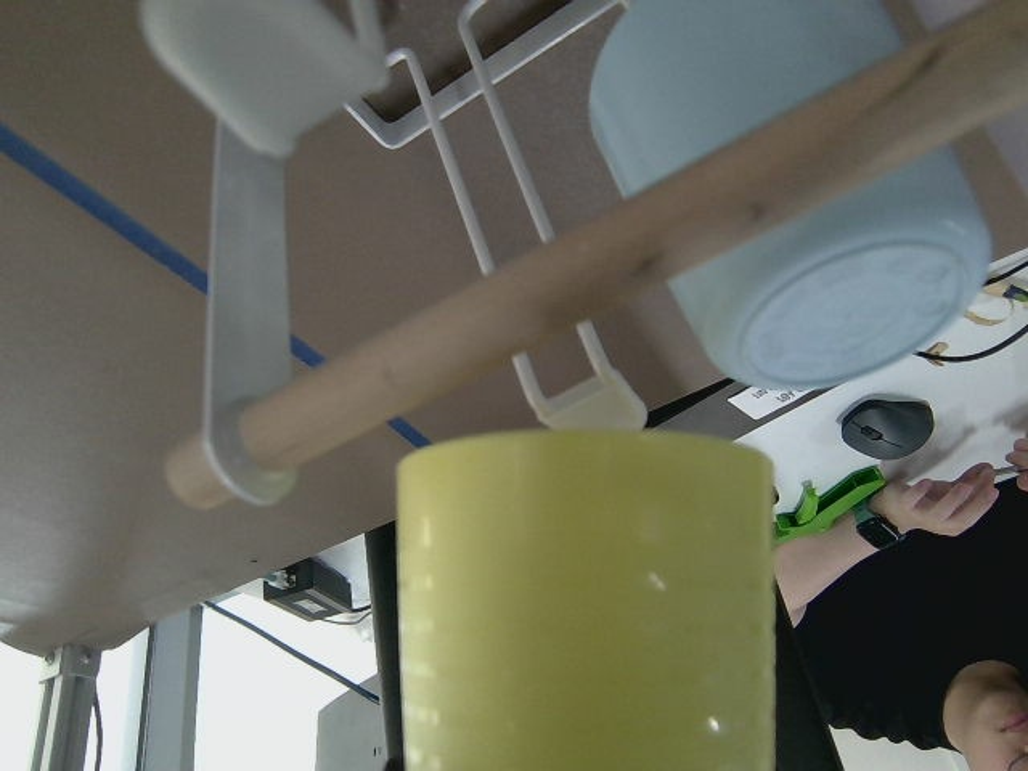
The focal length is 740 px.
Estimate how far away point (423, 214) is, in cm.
31.2
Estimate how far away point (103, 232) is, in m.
0.291
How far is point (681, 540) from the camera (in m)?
0.092
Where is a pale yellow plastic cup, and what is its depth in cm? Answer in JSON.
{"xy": [588, 595], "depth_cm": 8.8}
